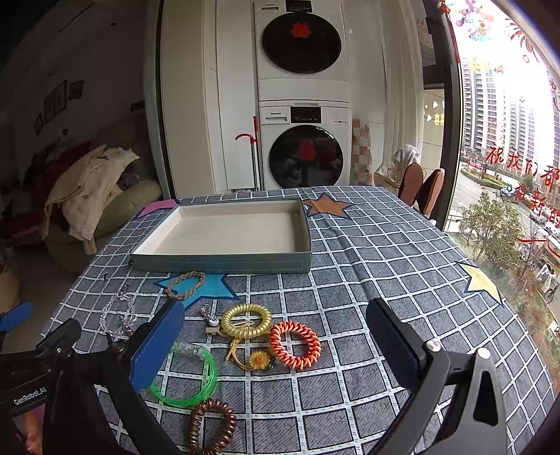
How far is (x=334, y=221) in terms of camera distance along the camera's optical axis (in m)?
0.435

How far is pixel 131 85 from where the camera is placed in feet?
4.586

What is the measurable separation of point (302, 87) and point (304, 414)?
1463mm

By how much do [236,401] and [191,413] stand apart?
0.142 feet

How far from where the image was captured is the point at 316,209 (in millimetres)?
486

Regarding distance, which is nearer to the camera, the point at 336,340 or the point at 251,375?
the point at 251,375

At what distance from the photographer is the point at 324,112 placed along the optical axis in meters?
1.176

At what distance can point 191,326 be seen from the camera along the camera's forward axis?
0.226 metres

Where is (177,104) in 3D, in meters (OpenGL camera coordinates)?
(-0.523, 0.728, -0.916)

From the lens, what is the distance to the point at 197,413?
125 mm

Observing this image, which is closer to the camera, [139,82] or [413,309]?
[413,309]

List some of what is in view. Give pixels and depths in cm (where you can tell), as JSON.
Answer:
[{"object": "gold cord", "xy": [259, 359]}, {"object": "green bangle", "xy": [187, 379]}, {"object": "clear bead chain", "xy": [117, 317]}, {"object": "brown coil tie", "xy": [212, 426]}, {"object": "braided bracelet", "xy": [184, 284]}, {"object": "empty grey-green tray", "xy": [220, 263], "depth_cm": 29.5}]

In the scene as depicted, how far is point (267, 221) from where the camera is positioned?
1.456ft

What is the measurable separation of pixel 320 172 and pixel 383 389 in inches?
54.48

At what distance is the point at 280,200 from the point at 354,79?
4.555 feet

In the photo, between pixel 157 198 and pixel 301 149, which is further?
pixel 301 149

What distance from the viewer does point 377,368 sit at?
0.546 feet

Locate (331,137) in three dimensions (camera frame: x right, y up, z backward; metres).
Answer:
(0.376, 0.665, -1.258)
